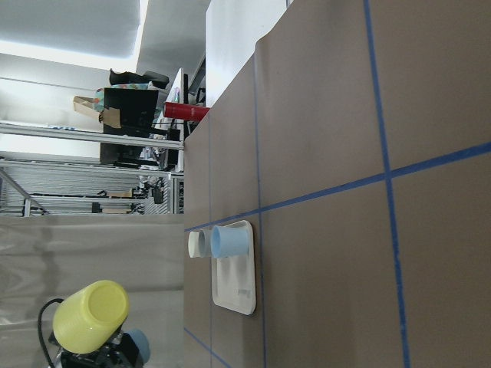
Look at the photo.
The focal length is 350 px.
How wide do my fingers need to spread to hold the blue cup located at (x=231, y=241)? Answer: Looks like 6.7 centimeters.
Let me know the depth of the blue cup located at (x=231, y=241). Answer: The depth is 81.1 centimeters.
